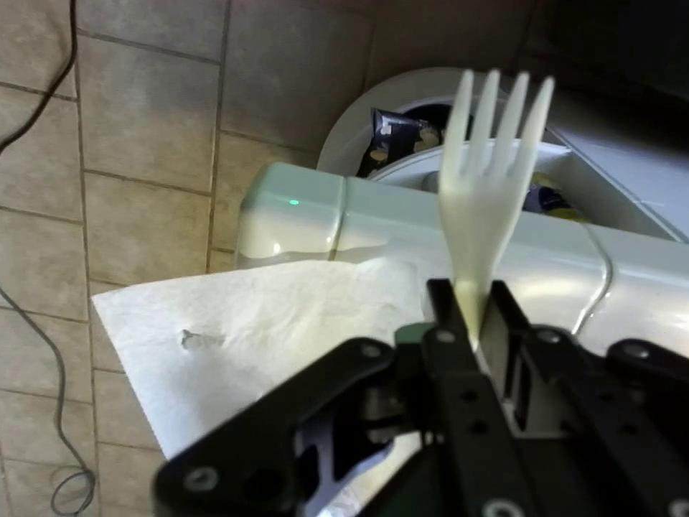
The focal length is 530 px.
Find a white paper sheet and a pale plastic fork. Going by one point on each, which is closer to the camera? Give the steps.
White paper sheet: at (251, 316), depth ≈ 30.2 cm
Pale plastic fork: at (484, 200), depth ≈ 16.7 cm
Depths: 16.7 < 30.2
Closer: pale plastic fork
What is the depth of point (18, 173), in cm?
127.6
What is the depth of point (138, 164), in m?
1.260
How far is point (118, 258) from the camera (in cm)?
139.1
